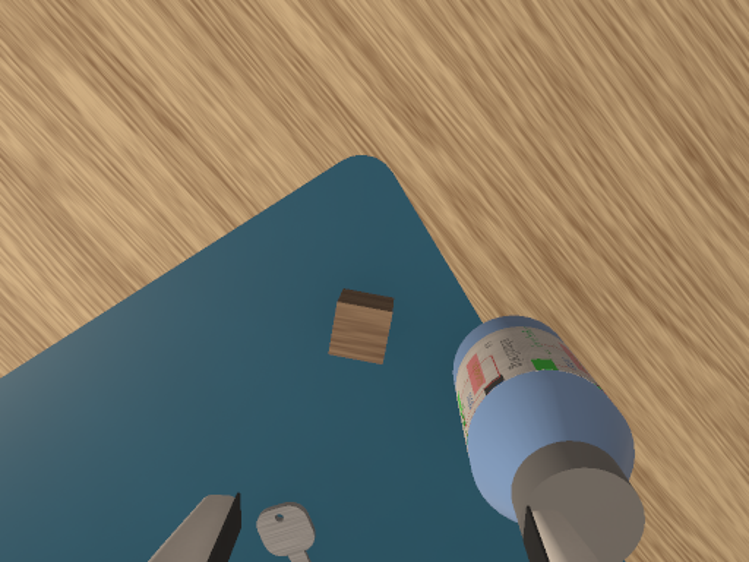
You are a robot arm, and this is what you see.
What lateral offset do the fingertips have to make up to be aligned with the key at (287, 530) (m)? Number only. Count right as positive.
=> -0.044
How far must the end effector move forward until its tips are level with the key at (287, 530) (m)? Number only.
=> 0.111
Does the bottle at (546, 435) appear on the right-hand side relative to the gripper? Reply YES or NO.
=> YES.
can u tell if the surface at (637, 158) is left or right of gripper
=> right
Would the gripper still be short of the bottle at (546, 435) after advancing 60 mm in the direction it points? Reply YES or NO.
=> NO.
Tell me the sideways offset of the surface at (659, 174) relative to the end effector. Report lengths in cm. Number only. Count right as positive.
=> 10.2
